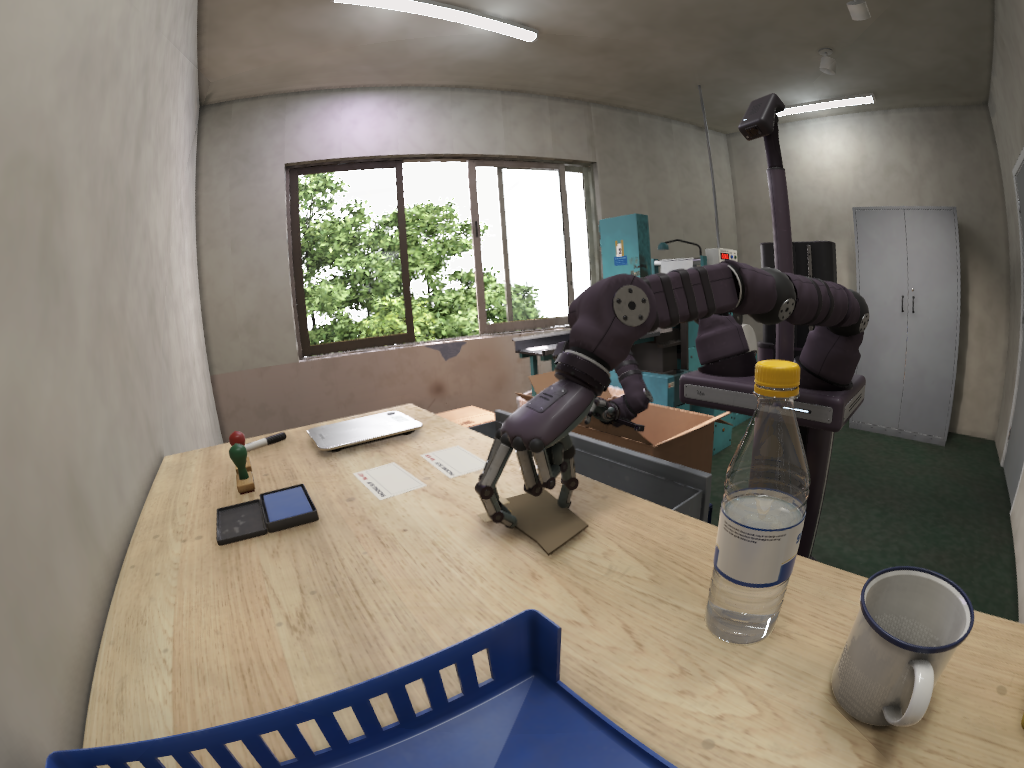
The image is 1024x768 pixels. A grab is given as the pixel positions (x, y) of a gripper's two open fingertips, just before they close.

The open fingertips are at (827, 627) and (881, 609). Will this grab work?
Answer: No

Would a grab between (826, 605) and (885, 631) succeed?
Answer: Yes

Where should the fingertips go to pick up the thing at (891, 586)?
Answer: [[835, 632], [939, 690]]

